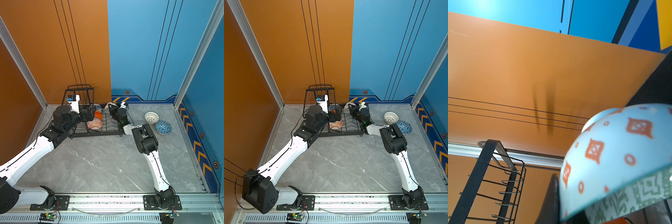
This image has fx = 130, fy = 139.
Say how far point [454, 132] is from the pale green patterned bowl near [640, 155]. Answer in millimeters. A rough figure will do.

673

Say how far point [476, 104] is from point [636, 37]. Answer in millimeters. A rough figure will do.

391

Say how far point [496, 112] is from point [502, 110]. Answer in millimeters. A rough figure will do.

25

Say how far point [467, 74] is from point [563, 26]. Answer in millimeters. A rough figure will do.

219

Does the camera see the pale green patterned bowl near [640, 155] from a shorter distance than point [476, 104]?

Yes.

